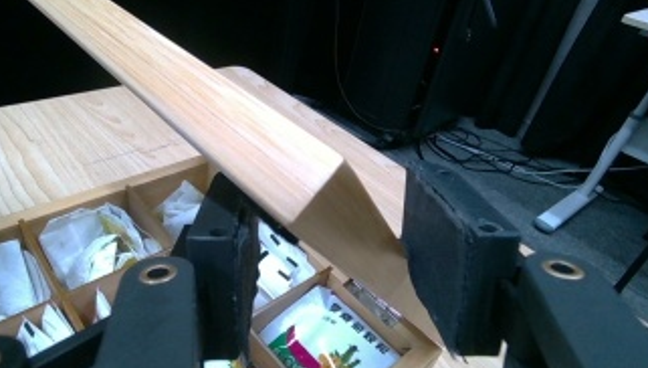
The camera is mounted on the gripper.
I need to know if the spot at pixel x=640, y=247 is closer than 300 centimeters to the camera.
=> Yes
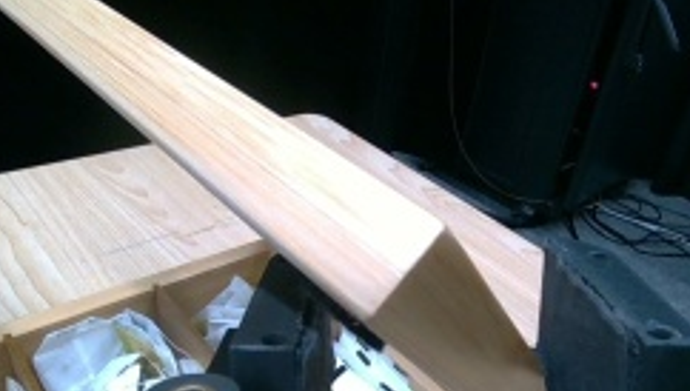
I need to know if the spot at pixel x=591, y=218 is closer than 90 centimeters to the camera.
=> No
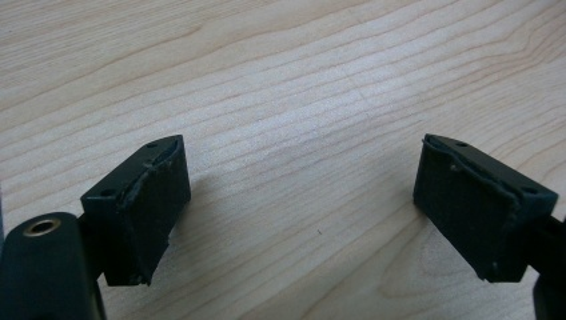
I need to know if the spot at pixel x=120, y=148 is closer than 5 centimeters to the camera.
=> No
